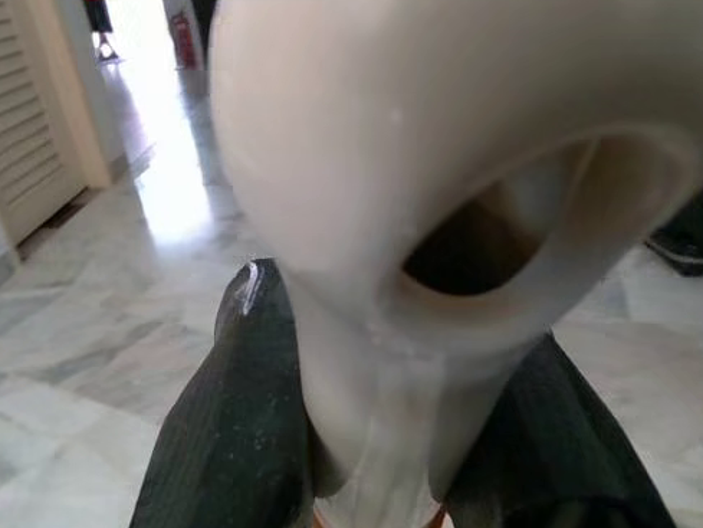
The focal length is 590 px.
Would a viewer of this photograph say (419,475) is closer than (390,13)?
No

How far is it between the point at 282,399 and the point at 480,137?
0.108ft

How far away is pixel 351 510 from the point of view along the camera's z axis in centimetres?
7.6

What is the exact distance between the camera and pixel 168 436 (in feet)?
0.206

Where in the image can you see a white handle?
[440,197]

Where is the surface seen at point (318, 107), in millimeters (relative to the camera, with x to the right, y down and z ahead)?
(-3, -13, 50)

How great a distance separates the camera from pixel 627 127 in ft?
0.167

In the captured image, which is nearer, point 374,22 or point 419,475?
point 374,22

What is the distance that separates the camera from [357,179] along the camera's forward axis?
0.050 meters

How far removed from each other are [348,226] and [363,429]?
22 millimetres

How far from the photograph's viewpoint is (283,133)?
5.2 cm

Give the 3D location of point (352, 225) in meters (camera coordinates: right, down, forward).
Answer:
(0.000, -0.003, 0.052)

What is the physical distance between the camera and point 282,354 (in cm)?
6.6

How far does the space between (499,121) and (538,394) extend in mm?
31

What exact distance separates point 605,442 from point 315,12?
0.050 m

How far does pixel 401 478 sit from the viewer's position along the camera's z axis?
2.66 inches

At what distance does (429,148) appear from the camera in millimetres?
49
